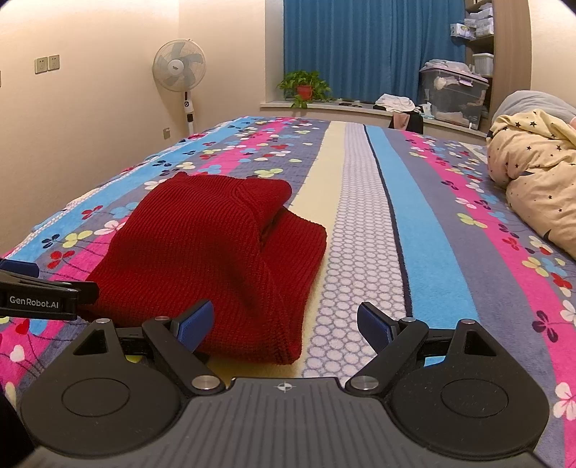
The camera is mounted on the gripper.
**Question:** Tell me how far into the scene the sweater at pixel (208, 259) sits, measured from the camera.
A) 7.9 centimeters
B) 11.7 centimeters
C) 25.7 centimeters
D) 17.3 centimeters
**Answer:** C

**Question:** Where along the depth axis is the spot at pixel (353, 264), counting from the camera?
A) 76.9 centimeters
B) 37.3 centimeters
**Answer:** B

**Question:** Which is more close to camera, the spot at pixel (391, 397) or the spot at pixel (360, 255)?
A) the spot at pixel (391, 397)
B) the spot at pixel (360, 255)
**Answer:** A

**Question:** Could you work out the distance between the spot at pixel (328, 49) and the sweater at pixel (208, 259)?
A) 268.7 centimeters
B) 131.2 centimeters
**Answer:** A

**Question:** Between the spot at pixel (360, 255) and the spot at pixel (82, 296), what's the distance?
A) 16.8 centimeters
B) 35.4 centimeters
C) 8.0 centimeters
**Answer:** B

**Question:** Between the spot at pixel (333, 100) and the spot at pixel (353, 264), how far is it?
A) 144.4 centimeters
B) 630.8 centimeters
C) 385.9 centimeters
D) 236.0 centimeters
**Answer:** D

